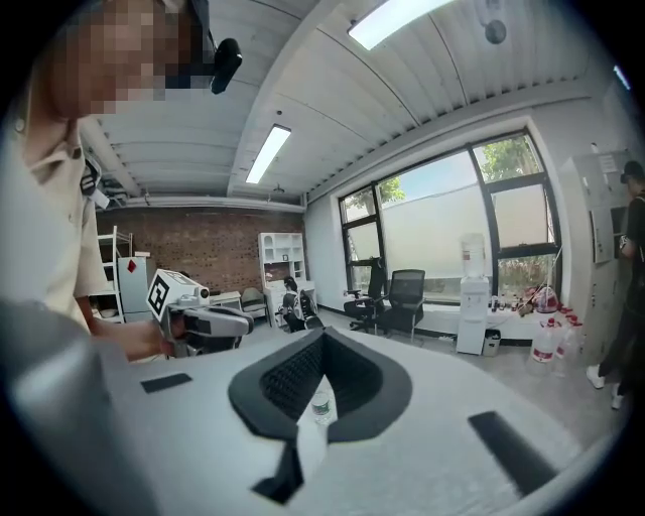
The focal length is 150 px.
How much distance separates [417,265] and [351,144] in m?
2.213

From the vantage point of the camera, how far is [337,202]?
3437mm

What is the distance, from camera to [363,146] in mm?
2117

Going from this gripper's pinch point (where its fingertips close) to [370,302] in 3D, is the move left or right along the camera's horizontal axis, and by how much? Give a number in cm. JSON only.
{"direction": "right", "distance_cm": 65.3}

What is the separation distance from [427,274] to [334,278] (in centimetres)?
191.4

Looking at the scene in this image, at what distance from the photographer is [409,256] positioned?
93.12 inches

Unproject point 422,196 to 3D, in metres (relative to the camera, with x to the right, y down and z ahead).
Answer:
(1.591, -0.928, 2.109)

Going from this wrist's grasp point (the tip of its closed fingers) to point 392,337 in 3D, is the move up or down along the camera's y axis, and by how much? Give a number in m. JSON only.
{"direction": "down", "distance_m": 1.179}

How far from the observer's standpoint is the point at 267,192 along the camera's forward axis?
3.437 metres

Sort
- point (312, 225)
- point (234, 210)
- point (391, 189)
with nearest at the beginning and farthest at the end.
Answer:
point (391, 189) → point (234, 210) → point (312, 225)

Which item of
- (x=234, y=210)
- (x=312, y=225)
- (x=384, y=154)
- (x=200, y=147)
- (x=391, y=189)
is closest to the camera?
(x=200, y=147)

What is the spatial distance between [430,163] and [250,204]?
3.512 metres

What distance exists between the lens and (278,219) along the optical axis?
148.60 inches

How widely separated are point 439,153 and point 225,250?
433.7cm

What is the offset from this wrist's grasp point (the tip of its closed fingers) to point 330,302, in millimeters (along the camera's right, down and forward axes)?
(157, 1133, 3446)

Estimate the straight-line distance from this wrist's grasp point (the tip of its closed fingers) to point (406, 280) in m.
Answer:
2.144

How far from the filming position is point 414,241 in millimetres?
2280

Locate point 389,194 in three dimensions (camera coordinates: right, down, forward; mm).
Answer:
(1212, -1102, 2574)

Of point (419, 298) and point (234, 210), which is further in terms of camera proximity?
point (234, 210)

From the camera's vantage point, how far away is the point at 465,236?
1.285 metres

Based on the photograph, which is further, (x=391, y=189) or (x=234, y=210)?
(x=234, y=210)

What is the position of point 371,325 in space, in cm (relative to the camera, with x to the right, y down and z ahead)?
(78.0, 117.3, 230.0)

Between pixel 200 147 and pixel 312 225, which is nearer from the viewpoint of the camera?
pixel 200 147

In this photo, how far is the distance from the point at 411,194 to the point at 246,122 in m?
2.556

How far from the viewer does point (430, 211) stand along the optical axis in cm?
203.6

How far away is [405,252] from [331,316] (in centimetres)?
202.8

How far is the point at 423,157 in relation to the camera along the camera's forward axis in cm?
189.0
